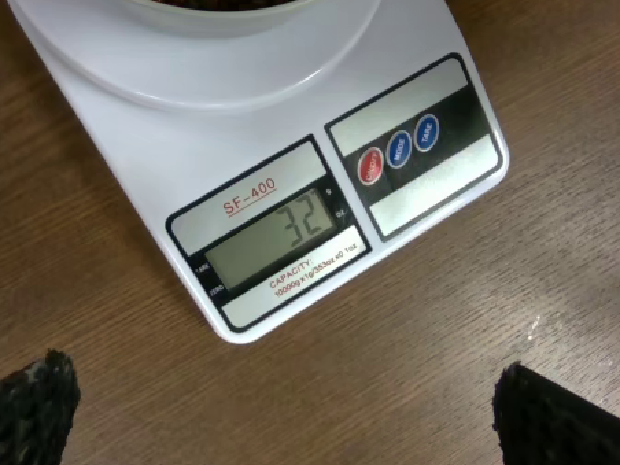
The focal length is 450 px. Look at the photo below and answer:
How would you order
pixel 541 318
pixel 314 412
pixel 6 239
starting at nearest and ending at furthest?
pixel 6 239
pixel 314 412
pixel 541 318

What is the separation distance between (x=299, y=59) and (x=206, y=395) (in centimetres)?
14.5

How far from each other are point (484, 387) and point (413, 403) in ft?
0.13

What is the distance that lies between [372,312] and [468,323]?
0.164 ft

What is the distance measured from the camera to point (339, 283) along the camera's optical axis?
0.19 meters

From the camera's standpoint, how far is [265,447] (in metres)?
0.20

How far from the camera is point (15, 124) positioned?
0.17m

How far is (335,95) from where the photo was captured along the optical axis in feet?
0.58

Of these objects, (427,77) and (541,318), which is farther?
(541,318)

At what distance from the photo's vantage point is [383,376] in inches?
8.32

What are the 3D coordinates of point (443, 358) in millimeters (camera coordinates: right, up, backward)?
(64, -61, -218)

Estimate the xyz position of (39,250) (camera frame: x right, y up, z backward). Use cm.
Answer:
(-11.1, -0.7, -17.7)

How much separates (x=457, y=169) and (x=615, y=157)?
0.334 feet

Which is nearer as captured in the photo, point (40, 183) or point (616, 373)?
point (40, 183)

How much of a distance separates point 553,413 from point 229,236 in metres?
0.12

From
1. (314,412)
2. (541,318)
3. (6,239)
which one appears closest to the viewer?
(6,239)

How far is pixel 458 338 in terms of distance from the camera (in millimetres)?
219

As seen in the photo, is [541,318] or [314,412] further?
[541,318]

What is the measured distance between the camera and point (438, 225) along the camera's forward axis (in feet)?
0.70

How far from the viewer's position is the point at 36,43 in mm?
153

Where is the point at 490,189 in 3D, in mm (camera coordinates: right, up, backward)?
(88, 21, -220)

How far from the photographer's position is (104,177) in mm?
182

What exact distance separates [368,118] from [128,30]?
0.10 metres
